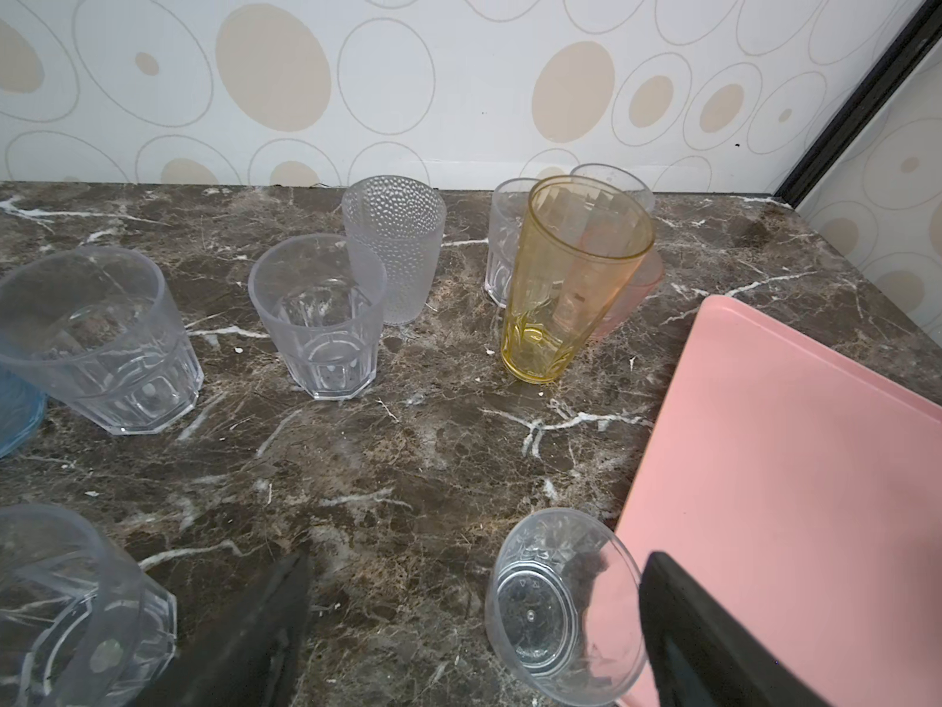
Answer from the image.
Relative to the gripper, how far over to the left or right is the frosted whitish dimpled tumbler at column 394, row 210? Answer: 0.058 metres to the left
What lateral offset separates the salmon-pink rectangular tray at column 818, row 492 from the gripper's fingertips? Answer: 0.282 metres to the right
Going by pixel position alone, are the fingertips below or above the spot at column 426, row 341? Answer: below
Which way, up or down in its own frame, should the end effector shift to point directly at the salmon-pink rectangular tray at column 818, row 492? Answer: down
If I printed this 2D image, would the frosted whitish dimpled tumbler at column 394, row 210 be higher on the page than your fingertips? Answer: yes
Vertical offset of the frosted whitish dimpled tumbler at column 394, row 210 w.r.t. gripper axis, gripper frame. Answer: 0.041 metres up
